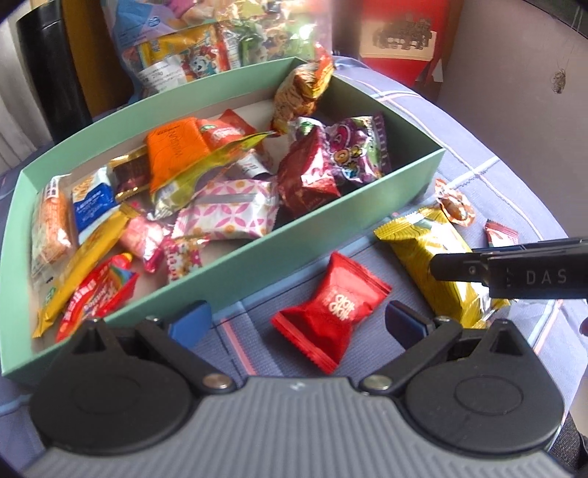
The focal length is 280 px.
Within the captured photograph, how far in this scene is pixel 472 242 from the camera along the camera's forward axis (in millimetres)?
207

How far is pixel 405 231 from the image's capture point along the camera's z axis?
0.190m

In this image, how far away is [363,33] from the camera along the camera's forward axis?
586 millimetres

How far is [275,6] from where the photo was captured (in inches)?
11.42

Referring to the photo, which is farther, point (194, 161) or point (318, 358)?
point (194, 161)

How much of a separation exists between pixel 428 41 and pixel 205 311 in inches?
40.24

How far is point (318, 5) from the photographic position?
0.339m

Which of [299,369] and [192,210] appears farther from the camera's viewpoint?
[192,210]

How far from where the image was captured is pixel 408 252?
0.186m

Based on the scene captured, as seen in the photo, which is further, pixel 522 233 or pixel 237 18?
pixel 237 18

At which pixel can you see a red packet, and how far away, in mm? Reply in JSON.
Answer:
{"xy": [331, 309], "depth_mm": 157}

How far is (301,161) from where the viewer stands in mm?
199

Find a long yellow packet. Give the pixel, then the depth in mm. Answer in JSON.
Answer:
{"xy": [423, 235], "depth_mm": 181}

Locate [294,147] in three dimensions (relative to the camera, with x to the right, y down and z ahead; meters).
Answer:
(-0.001, -0.077, 0.228)

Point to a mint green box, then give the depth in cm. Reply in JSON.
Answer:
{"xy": [257, 265], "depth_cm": 15.3}

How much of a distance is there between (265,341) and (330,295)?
50 mm

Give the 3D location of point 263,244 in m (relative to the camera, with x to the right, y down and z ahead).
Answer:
(-0.017, 0.004, 0.140)

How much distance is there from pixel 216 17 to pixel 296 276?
34.1 centimetres

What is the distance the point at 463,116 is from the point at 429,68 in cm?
37.4

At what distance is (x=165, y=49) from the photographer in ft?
0.875
